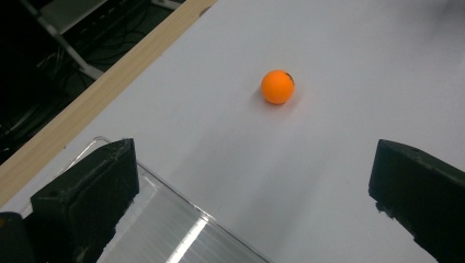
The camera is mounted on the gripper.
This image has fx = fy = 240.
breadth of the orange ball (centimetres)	3.7
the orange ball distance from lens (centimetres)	27.8
